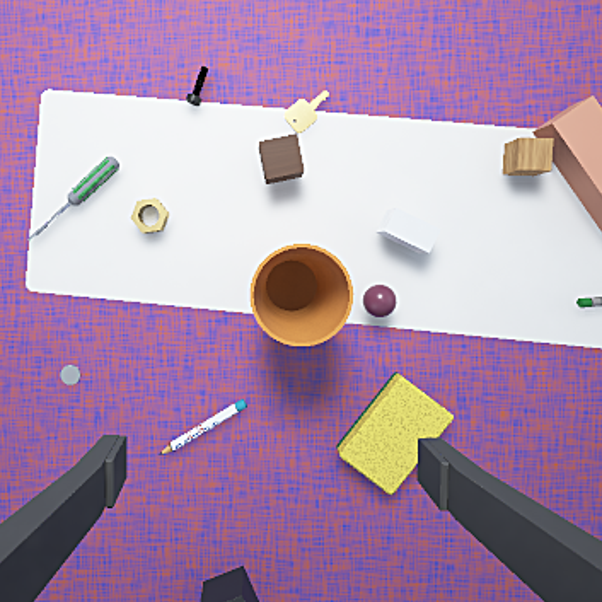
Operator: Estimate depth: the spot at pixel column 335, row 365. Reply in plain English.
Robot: The spot at pixel column 335, row 365 sits about 51.5 centimetres away.
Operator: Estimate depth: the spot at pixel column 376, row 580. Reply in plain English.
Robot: 54.1 centimetres, roughly.
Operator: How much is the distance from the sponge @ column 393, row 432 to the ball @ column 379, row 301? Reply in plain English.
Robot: Roughly 12.8 centimetres in a straight line.
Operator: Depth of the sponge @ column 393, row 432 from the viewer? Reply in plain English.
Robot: Approximately 50.2 centimetres.
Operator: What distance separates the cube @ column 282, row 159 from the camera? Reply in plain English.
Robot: About 45.2 centimetres from the camera.
